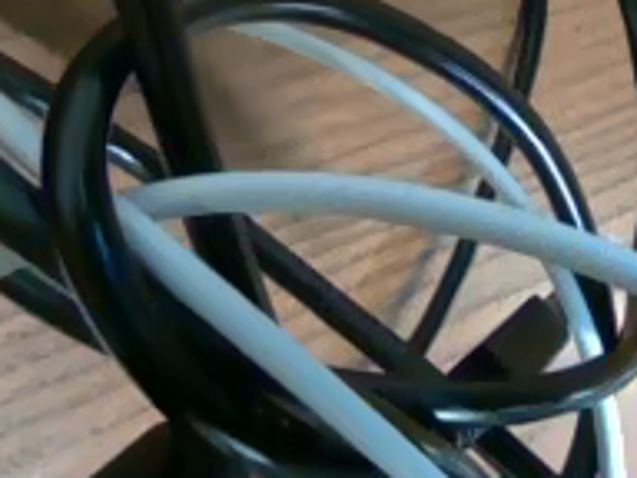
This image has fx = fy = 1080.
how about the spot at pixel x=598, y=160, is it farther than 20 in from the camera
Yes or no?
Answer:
no
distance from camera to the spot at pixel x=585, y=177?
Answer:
approximately 0.244 m
